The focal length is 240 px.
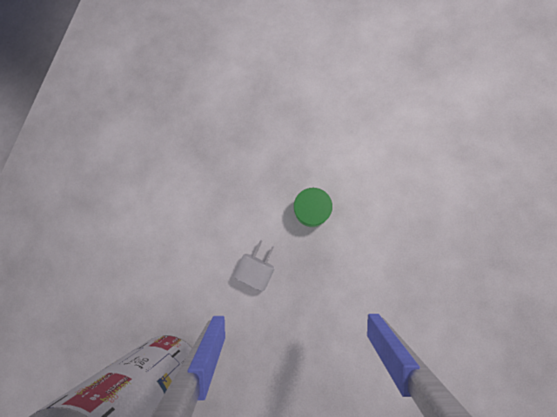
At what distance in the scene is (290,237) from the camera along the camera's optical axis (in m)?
0.23

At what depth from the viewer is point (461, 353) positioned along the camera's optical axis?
20.4cm

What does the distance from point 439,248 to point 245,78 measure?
0.858 feet

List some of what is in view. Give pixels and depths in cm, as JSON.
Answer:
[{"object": "plug", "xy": [254, 270], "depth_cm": 21.1}, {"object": "cylinder", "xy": [312, 207], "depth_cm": 20.9}, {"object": "can", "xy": [124, 383], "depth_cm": 15.5}]

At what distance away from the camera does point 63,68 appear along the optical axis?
0.29 meters

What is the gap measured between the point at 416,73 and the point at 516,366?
0.921ft

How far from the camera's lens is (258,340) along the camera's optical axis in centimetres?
22.3

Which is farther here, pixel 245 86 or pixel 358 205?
pixel 245 86

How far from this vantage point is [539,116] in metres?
0.23

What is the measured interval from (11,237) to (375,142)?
408 millimetres

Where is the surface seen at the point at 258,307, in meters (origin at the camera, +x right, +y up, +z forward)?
(-0.019, -0.095, 0.227)

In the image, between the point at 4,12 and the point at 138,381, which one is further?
the point at 4,12

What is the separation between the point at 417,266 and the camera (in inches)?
8.56

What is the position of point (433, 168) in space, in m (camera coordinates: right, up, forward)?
(0.149, 0.038, 0.228)

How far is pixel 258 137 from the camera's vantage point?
9.88 inches

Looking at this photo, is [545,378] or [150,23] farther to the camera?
[150,23]

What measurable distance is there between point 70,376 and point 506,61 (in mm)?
535

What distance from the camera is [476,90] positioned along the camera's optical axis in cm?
23.4
